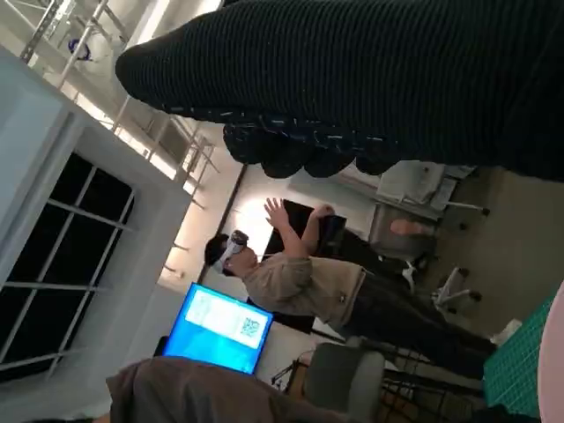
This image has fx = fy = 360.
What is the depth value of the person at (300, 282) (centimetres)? Maybe 132.7 cm.
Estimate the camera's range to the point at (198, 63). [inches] It's roughly 3.3 in from the lens.
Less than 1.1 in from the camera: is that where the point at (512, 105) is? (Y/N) N
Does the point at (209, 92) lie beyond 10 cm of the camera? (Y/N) N
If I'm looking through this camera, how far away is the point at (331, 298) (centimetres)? Maybe 133.0 cm.
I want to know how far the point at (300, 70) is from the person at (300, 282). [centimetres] Looks like 129.0 cm.
